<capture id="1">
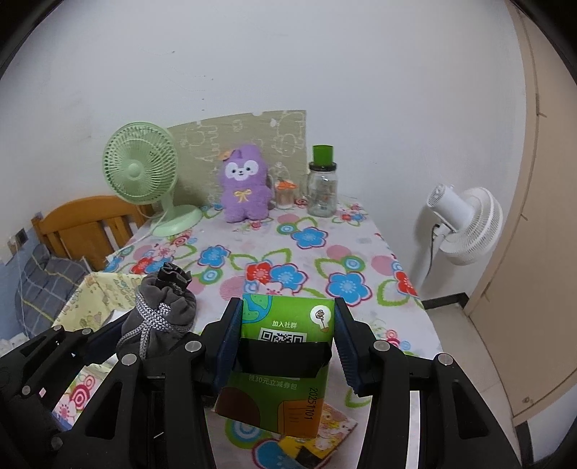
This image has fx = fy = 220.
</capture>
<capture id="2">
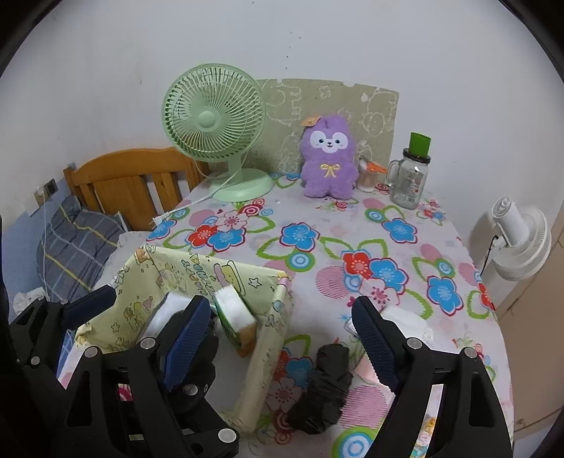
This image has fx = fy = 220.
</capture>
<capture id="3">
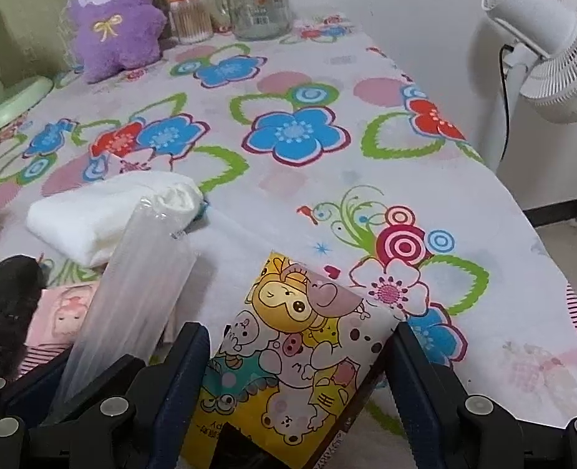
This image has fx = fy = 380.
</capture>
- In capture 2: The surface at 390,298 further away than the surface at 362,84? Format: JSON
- {"value": false}
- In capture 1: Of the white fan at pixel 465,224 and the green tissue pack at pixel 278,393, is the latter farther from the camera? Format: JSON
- {"value": false}
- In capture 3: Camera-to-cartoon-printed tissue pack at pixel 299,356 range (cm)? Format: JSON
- {"value_cm": 11.0}
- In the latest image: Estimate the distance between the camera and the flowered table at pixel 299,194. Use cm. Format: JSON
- {"value_cm": 23.8}
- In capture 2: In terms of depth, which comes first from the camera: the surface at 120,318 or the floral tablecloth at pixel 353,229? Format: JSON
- {"value": "surface at 120,318"}
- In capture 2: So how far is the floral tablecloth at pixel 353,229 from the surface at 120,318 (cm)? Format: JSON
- {"value_cm": 42.1}
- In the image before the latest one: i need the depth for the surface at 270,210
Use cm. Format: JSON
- {"value_cm": 47.7}
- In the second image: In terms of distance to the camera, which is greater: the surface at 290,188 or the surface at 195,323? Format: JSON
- {"value": "surface at 290,188"}
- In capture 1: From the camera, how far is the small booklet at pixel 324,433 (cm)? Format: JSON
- {"value_cm": 16.6}
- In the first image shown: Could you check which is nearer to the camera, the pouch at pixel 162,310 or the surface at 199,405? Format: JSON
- {"value": "surface at 199,405"}
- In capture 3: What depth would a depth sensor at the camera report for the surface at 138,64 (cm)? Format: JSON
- {"value_cm": 46.7}
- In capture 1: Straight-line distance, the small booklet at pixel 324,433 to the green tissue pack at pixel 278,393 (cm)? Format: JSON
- {"value_cm": 14.6}
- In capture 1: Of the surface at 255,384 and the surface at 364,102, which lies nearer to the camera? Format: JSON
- {"value": "surface at 255,384"}
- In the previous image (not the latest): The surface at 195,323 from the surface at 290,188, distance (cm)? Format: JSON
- {"value_cm": 50.2}
